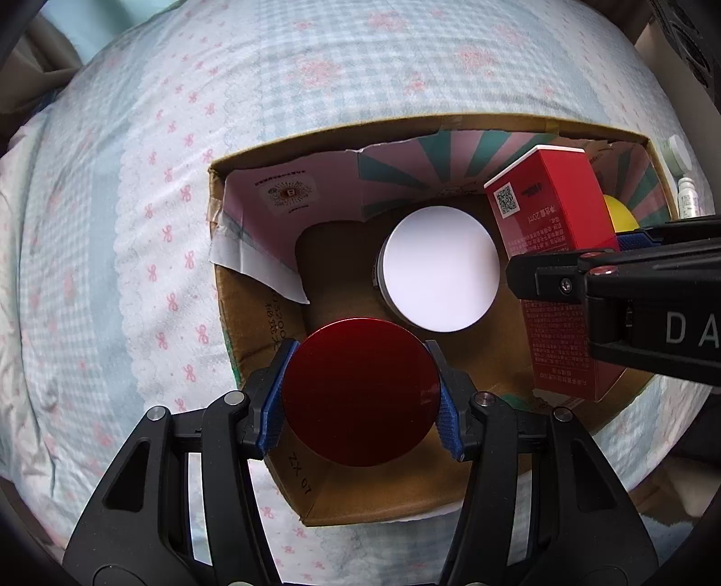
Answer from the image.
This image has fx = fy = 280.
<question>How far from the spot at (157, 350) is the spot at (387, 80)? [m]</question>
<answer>approx. 0.318 m</answer>
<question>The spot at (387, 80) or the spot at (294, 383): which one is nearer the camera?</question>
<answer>the spot at (294, 383)</answer>
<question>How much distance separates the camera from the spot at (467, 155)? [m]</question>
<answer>approx. 0.135 m</answer>
